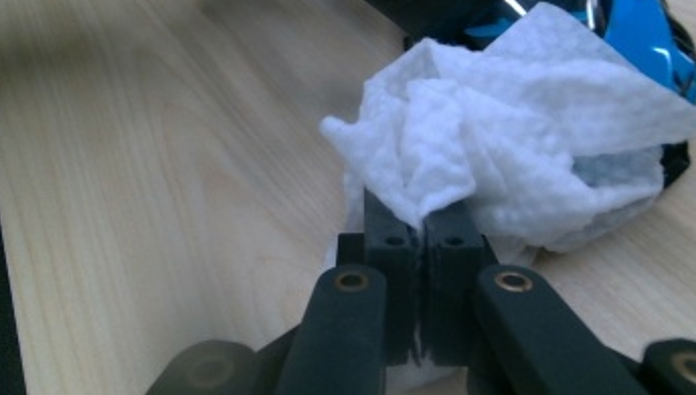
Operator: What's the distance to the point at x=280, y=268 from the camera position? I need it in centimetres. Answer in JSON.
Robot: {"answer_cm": 12}
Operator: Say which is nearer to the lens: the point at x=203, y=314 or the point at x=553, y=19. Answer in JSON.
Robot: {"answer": "point at x=553, y=19"}
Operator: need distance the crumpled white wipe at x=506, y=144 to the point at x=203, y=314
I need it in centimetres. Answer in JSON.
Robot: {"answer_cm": 9}
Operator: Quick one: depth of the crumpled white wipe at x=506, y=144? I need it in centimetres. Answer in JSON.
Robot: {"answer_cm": 8}
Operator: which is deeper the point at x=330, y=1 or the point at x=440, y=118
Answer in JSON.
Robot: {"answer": "point at x=330, y=1"}
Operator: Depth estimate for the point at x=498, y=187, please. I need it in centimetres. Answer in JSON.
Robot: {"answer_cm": 8}
